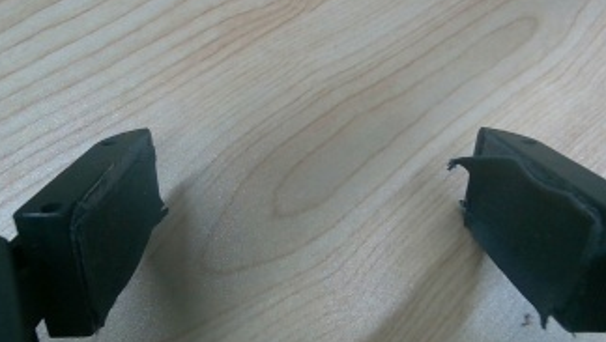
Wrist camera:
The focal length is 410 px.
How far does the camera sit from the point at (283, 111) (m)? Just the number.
0.115

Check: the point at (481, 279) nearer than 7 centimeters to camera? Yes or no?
No.

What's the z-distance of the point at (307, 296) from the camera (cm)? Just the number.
9.6

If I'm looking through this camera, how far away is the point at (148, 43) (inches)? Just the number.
4.8

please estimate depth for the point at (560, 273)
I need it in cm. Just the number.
7.1

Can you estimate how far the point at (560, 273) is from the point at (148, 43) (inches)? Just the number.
4.7

